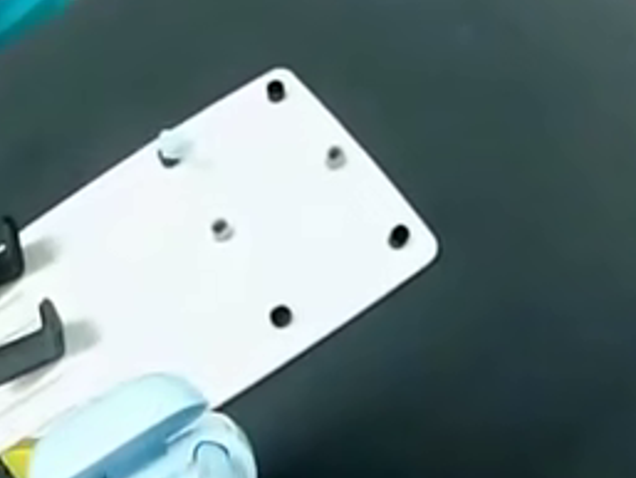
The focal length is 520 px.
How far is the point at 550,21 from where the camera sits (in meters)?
0.376

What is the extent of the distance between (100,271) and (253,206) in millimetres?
98

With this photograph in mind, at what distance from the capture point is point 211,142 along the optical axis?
0.317 m

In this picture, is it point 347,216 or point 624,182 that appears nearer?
point 347,216

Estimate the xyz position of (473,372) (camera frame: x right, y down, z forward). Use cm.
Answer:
(9.1, 7.2, 28.0)

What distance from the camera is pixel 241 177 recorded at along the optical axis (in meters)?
0.309

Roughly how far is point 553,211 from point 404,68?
0.450ft

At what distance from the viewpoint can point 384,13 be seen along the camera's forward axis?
369 mm

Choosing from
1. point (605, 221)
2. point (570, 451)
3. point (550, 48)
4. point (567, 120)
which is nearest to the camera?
point (570, 451)

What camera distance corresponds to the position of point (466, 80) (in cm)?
34.8

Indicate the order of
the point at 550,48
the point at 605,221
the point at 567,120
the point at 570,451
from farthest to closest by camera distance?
the point at 550,48, the point at 567,120, the point at 605,221, the point at 570,451

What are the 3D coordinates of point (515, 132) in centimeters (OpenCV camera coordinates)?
(13.7, -7.3, 33.5)

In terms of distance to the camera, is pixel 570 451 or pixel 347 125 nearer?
pixel 570 451

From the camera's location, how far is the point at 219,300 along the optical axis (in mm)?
282

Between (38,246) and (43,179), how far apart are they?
0.176 feet

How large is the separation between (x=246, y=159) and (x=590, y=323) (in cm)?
23.6

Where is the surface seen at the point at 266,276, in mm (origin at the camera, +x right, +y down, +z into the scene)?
(-29, 21, 288)

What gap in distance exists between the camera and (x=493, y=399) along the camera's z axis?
276mm

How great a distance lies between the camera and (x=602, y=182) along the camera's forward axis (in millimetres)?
326

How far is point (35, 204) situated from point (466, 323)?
281 millimetres

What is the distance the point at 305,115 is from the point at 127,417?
25.6 cm

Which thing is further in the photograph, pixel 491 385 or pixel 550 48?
pixel 550 48

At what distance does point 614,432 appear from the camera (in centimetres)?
27.1
